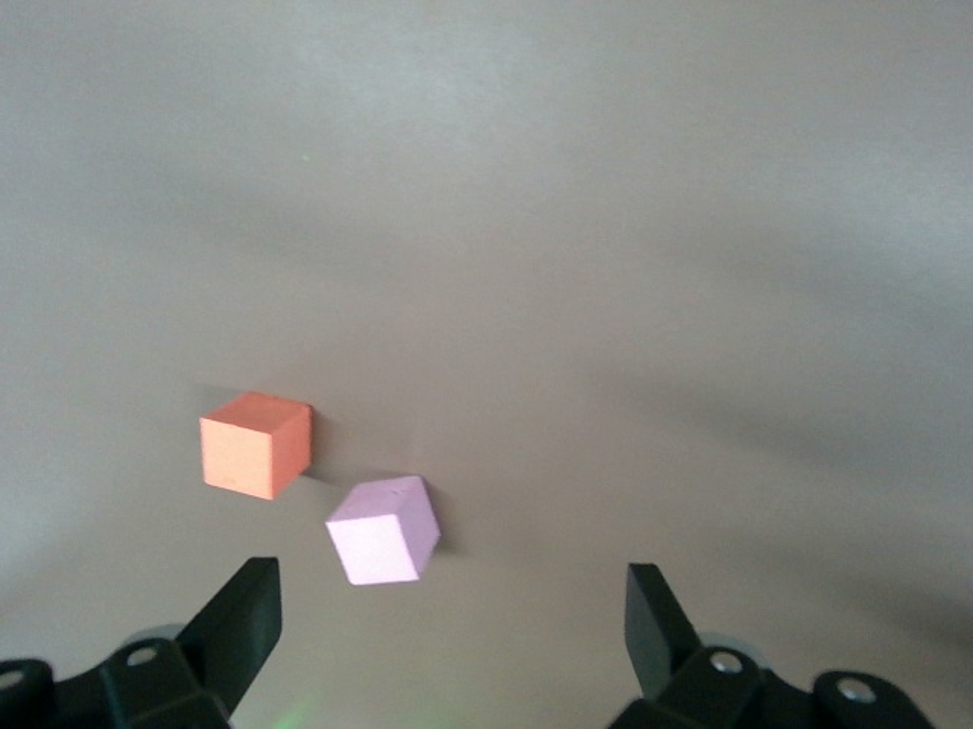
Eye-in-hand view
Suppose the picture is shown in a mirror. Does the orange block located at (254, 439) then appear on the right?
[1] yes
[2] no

1

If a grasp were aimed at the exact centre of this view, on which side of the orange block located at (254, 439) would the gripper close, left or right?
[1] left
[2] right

2

